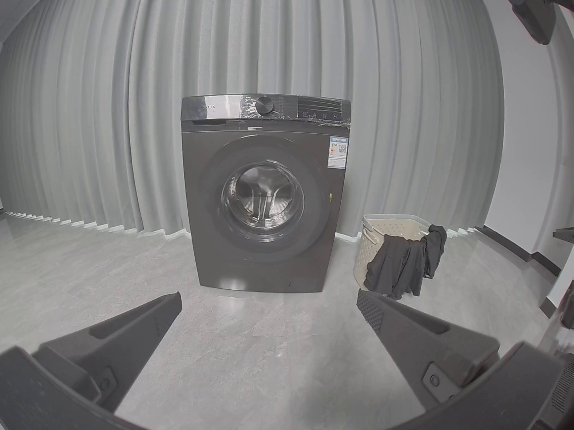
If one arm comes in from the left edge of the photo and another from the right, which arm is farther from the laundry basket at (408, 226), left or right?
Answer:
left
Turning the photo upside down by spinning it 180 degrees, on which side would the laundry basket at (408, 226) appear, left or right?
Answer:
left
